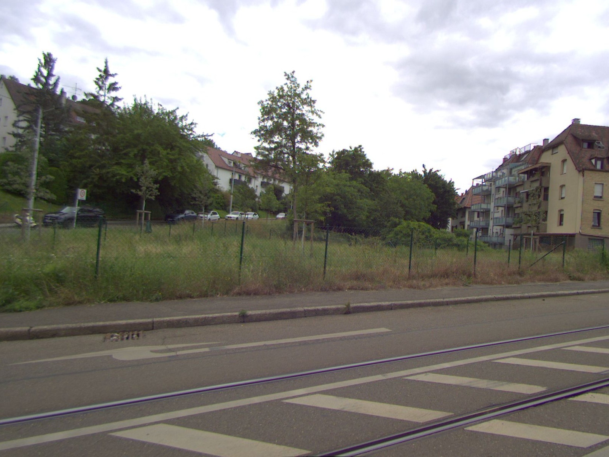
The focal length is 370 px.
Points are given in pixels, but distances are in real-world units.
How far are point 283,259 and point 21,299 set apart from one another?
16.4 feet

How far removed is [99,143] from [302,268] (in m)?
36.5

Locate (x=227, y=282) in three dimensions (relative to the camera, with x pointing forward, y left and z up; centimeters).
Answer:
(845, 169, -115)

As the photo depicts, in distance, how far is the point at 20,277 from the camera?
719 centimetres

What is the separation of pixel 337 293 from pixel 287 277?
53.3 inches

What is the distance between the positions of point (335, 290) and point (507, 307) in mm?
3637

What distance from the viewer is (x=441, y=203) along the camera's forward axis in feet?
235

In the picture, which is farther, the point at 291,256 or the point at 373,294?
the point at 291,256

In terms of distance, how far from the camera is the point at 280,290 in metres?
8.46

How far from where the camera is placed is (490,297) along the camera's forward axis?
348 inches

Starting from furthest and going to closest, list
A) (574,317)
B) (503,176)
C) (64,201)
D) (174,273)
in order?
1. (503,176)
2. (64,201)
3. (174,273)
4. (574,317)

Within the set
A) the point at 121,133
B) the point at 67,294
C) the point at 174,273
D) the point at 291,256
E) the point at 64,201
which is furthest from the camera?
the point at 121,133

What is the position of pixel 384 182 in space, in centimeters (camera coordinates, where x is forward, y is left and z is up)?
(6115, -1321, 733)

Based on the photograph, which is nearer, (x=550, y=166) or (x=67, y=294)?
(x=67, y=294)

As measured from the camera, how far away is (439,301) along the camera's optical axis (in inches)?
329

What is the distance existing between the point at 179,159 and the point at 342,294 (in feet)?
106

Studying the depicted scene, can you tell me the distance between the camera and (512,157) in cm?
5998

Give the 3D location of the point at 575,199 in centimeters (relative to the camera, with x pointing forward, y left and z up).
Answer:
(4125, -3129, 321)

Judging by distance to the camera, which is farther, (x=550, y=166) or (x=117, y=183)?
(x=550, y=166)

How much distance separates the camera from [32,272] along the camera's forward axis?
7.38 m

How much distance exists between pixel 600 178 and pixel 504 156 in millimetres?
22805

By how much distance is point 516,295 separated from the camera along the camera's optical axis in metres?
9.19

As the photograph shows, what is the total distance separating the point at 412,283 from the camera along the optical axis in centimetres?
994
